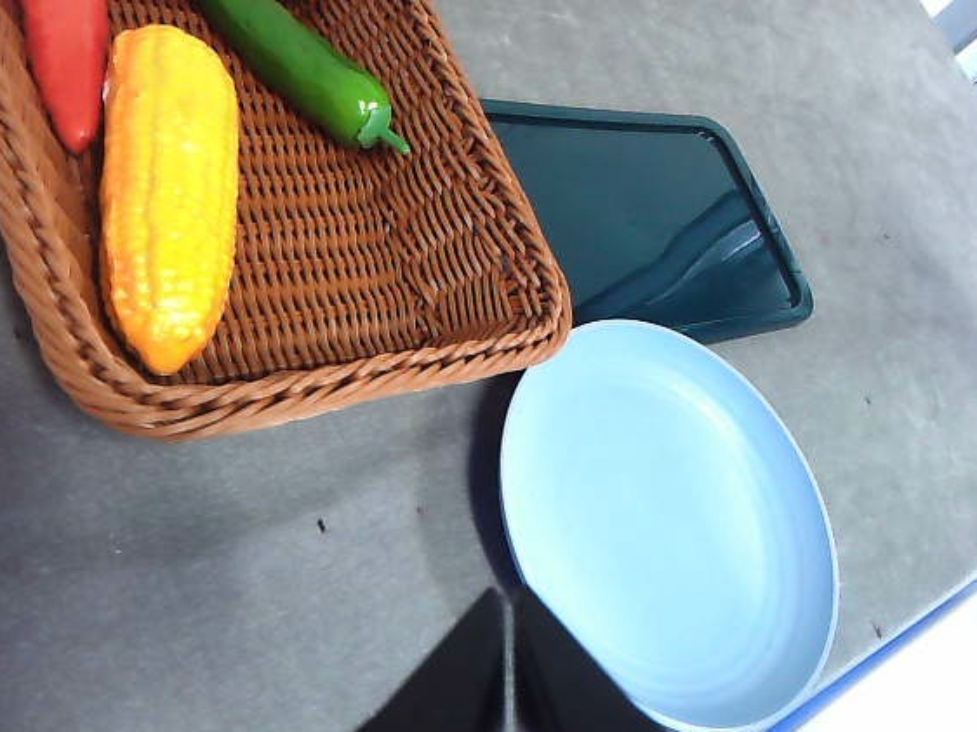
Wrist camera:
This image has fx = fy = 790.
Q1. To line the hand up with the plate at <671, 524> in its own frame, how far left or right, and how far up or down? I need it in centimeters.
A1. right: 8.0 centimeters / down: 11.9 centimeters

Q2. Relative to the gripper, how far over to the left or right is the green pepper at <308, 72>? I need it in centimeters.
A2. left: 8.9 centimeters

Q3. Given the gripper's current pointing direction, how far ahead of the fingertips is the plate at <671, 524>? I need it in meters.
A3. approximately 0.249 meters

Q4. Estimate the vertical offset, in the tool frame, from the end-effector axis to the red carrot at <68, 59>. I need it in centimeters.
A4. up: 9.3 centimeters

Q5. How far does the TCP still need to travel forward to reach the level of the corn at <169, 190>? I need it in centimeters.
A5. approximately 17.1 centimeters

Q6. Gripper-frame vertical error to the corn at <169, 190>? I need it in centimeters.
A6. up: 4.9 centimeters

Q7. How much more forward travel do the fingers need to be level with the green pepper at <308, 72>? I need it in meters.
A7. approximately 0.273 meters

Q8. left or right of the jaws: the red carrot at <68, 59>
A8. left

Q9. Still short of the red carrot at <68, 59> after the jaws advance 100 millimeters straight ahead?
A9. yes

